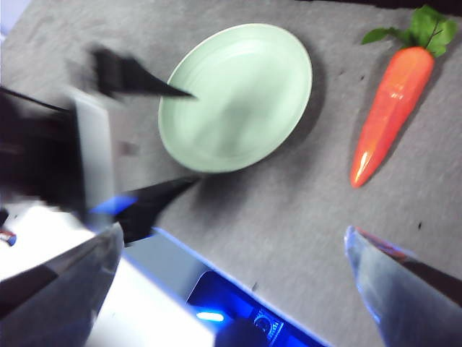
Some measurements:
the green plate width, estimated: 8.0 inches
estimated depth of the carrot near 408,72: 11.8 inches
